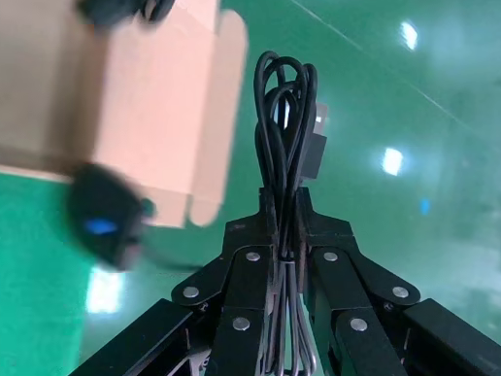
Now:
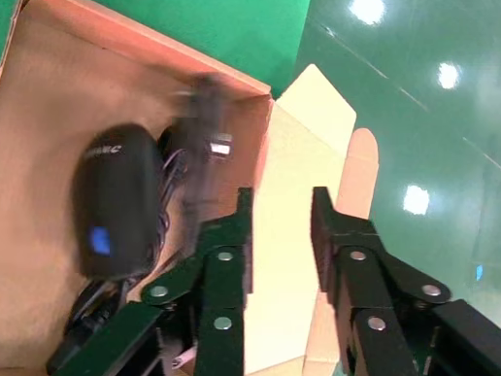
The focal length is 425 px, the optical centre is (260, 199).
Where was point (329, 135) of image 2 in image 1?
[195, 10]
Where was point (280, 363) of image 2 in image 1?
[163, 188]
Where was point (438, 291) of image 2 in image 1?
on the gripper
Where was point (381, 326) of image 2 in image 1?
on the gripper
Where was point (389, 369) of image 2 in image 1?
on the gripper
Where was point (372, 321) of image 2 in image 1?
on the gripper
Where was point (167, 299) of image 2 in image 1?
on the gripper
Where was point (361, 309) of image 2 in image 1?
on the gripper
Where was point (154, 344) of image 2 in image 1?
on the gripper
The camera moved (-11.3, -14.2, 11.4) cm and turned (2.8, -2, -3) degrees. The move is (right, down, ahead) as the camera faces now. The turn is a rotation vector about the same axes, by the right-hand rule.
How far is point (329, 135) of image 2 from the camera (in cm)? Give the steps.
Match in image 1: (195, 10)
Lens distortion: small
With the camera's turn undone = (195, 10) rotated by (-2.8, 2, 3) degrees = (220, 32)
Parallax in x = 220 - 329 = -109 px
Pixels from centre = 220 - 260 = -40 px
Depth = (focal length × move right - pixels from centre × move ahead) / parallax = (425 × (-11.3) - (-40) × 11.4) / (-109) = (-4802.5 - (-456)) / (-109) = -4346.5 / (-109) = 39.9 cm
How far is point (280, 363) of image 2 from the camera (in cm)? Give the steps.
Match in image 1: (163, 188)
Lens distortion: small
With the camera's turn undone = (163, 188) rotated by (-2.8, 2, 3) degrees = (179, 204)
Parallax in y = 204 - 363 = -159 px
Pixels from centre = 204 - 199 = 5 px
Depth = (focal length × move down - pixels from centre × move ahead) / parallax = (425 × (-14.2) - 5 × 11.4) / (-159) = (-6035 - 57) / (-159) = -6092 / (-159) = 38.3 cm
